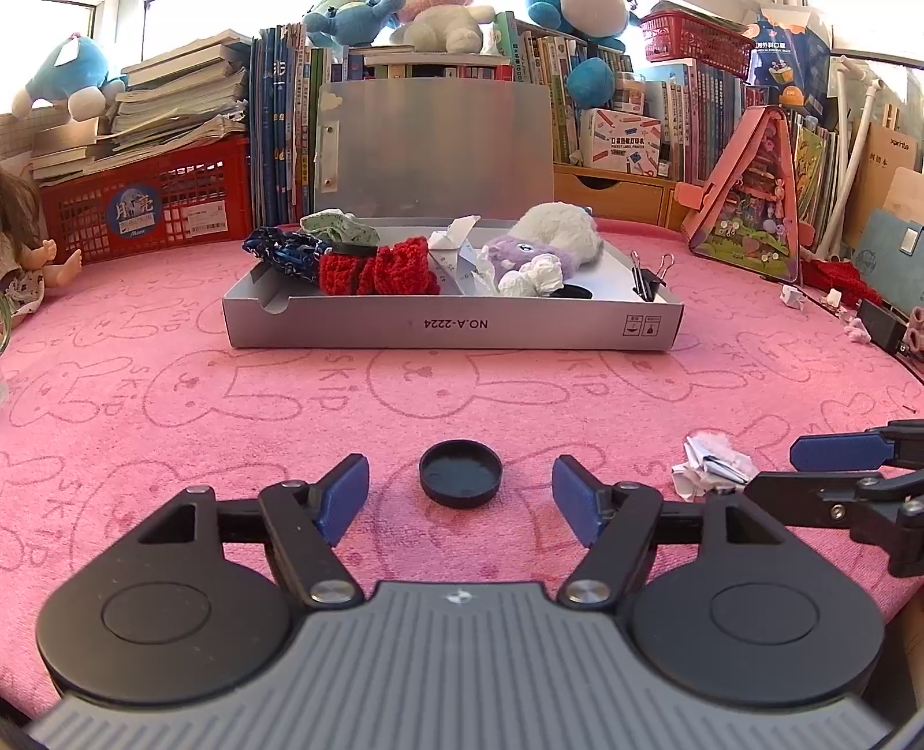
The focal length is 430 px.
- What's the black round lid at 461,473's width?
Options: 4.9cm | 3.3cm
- 3.3cm
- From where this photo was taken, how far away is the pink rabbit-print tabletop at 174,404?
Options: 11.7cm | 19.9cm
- 19.9cm
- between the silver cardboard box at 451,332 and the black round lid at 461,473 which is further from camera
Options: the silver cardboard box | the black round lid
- the silver cardboard box
